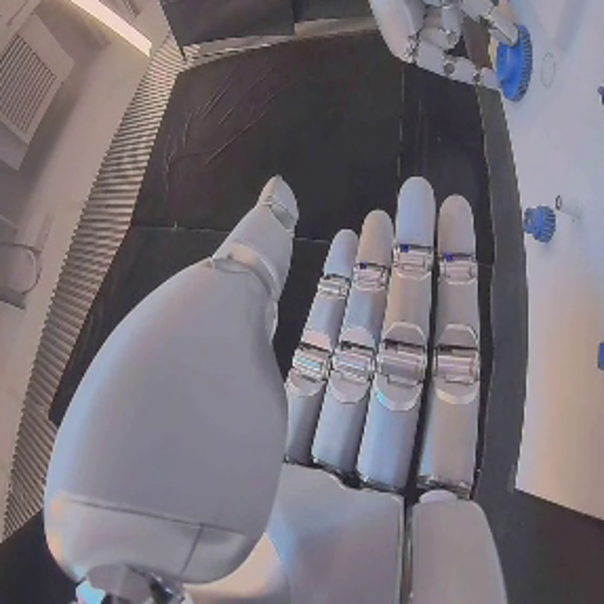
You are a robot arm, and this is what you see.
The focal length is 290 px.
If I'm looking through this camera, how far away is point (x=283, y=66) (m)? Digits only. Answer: 1.048
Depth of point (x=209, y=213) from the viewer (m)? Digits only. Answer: 0.968
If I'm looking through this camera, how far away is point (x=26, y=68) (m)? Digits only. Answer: 1.155
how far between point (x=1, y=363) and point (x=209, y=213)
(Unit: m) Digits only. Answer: 1.660
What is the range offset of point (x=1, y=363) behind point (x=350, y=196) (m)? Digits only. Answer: 0.336
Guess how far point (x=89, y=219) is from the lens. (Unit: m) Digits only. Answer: 1.305
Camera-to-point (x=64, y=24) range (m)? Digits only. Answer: 1.342
